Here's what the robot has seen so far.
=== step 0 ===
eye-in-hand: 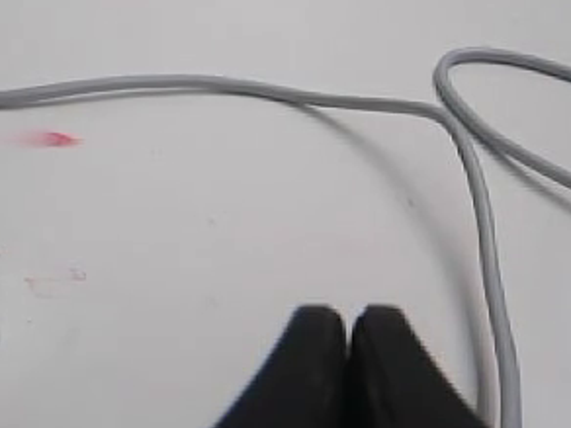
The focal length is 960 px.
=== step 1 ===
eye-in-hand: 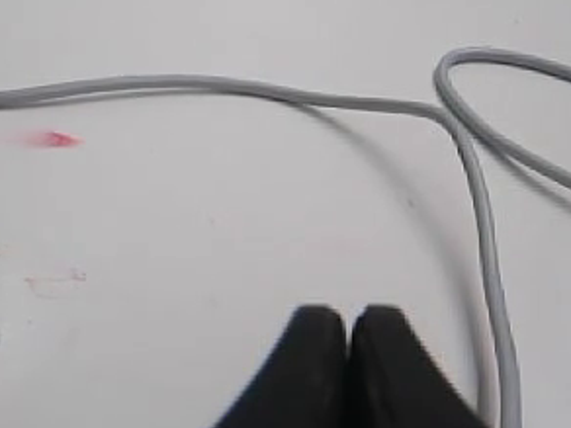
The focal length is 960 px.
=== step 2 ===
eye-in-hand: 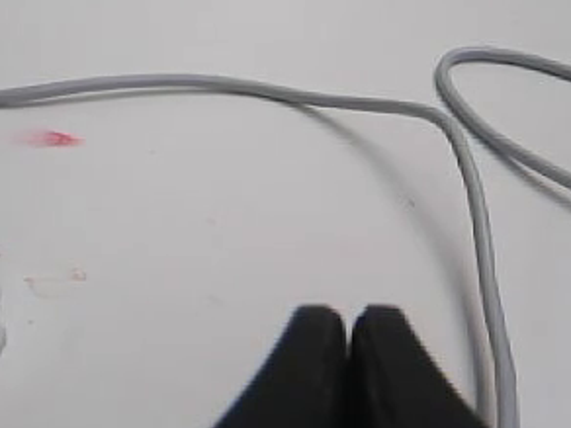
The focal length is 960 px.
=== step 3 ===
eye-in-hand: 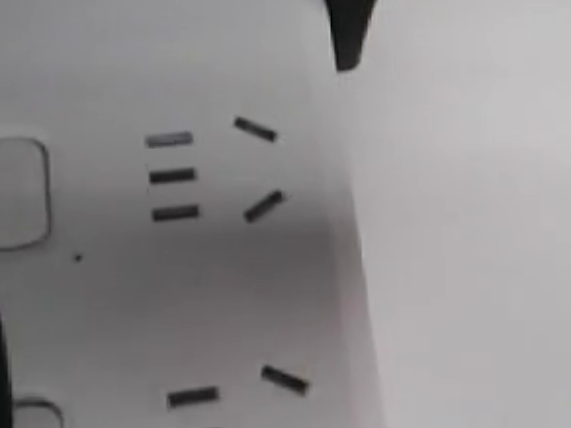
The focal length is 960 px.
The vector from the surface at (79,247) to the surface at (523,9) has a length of 10.9 cm.
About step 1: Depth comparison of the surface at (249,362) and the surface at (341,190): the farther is the surface at (341,190).
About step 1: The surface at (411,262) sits 41.4 cm from the camera.
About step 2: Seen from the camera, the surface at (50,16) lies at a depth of 57.0 cm.
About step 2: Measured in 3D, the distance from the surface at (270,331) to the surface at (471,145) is 17.0 cm.
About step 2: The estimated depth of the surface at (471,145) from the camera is 48.8 cm.
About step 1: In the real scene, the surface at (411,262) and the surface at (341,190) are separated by 5.7 cm, point to point.
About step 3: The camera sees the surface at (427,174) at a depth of 19.2 cm.
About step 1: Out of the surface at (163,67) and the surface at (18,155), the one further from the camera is the surface at (163,67).
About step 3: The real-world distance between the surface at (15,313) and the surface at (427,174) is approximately 8.6 cm.
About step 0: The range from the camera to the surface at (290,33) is 57.1 cm.
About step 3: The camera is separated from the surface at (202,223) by 15.2 cm.
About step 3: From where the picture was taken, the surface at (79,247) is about 14.9 cm away.
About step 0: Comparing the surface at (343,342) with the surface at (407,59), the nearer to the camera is the surface at (343,342).
